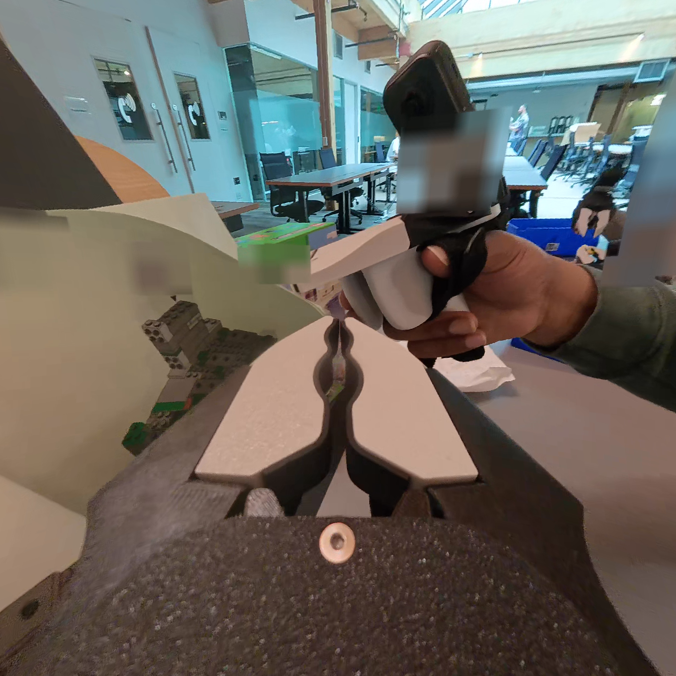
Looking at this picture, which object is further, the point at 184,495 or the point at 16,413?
the point at 16,413

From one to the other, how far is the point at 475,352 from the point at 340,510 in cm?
25.1

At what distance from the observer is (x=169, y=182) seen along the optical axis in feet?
14.88

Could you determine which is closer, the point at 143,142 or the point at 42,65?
the point at 42,65

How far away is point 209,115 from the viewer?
491.1 centimetres

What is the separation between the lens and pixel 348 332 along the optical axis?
11.4cm

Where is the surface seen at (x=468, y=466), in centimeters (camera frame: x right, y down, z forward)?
(3.0, 2.9, 6.5)

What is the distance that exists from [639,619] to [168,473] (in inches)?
16.37

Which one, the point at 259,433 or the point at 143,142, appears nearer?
the point at 259,433

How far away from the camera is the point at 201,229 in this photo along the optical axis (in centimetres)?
21.3

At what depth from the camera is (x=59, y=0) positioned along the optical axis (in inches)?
123.66

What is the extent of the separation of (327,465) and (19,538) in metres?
0.09

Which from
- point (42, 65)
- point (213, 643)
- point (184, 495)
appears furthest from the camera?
point (42, 65)

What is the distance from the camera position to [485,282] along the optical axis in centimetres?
18.9

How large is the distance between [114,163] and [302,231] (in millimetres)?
219

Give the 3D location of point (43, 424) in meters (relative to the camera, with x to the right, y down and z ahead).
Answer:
(-0.117, 0.035, 0.119)

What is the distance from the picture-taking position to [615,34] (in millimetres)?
4780

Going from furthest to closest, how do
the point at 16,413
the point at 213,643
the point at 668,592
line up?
1. the point at 668,592
2. the point at 16,413
3. the point at 213,643

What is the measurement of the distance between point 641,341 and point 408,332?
0.609 feet

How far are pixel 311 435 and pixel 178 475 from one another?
0.03 m

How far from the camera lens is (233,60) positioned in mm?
4929

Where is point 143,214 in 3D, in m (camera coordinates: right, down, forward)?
(-0.115, -0.073, 0.178)

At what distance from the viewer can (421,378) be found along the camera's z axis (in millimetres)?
91
